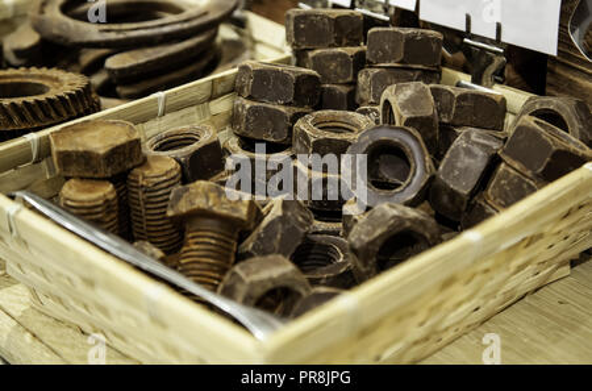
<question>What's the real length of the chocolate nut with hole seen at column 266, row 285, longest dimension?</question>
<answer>3.1 cm.</answer>
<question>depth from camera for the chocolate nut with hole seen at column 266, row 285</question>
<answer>35.9 cm.</answer>
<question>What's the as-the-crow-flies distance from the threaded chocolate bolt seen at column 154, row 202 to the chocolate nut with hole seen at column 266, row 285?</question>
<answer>8.1 cm.</answer>
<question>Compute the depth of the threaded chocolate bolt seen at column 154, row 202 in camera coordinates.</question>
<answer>41.8 cm.</answer>
